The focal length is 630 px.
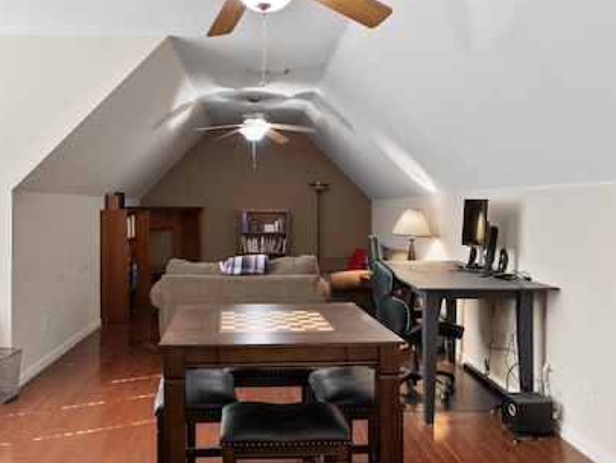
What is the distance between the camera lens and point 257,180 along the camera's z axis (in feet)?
33.1

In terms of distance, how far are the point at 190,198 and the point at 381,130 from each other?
444 cm

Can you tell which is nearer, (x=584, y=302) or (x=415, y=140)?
(x=584, y=302)

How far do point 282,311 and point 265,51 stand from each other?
269cm

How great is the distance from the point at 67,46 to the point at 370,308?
434cm

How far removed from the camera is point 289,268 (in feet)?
18.8

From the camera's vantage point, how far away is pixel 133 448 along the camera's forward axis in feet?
11.7

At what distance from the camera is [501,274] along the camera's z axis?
4.68 metres

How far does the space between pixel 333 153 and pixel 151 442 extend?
6426mm

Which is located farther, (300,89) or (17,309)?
(300,89)

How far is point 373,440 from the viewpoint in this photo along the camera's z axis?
262 centimetres

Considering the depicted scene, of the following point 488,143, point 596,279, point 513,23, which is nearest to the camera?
point 513,23

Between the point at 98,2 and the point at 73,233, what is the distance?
9.81 ft

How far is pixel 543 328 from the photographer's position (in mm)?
4239

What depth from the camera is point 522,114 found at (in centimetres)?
373

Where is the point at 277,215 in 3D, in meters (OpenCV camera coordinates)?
(-0.50, -0.26, 10.11)

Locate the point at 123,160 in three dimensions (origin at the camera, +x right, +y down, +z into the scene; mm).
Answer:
(-1984, -762, 6641)

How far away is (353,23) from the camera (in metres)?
4.37

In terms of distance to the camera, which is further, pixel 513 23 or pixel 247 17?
pixel 247 17

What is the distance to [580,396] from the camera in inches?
148

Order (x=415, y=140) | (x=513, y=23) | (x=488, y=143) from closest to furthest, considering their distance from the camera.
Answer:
(x=513, y=23), (x=488, y=143), (x=415, y=140)

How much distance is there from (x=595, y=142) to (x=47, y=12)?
3354 millimetres

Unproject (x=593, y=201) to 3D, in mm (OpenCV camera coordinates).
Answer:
(1579, -167, 3636)
